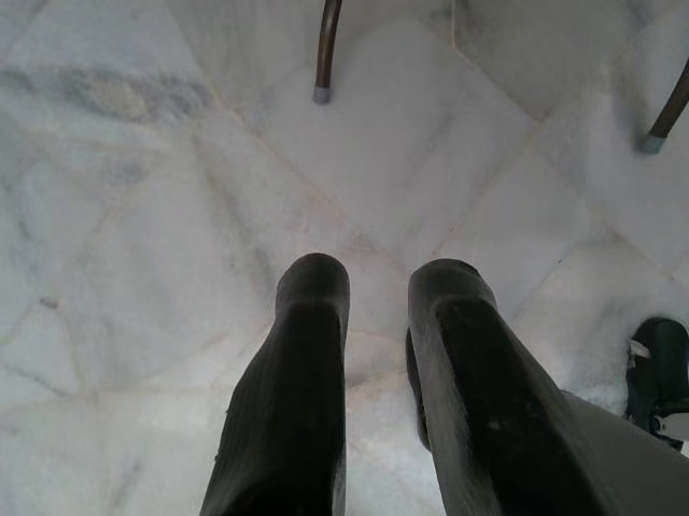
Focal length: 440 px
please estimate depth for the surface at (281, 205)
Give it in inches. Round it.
The surface at (281, 205) appears at a camera distance of 25 inches.
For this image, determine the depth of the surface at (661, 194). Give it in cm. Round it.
The surface at (661, 194) sits 59 centimetres from the camera.
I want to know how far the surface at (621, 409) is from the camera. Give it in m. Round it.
The distance between the lens and the surface at (621, 409) is 0.59 metres.
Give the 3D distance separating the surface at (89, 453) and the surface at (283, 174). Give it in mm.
The Euclidean distance from the surface at (89, 453) to the surface at (283, 174) measures 525 millimetres.
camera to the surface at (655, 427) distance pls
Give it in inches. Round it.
The depth of the surface at (655, 427) is 22 inches.
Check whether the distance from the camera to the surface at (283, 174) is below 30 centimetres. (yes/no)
no
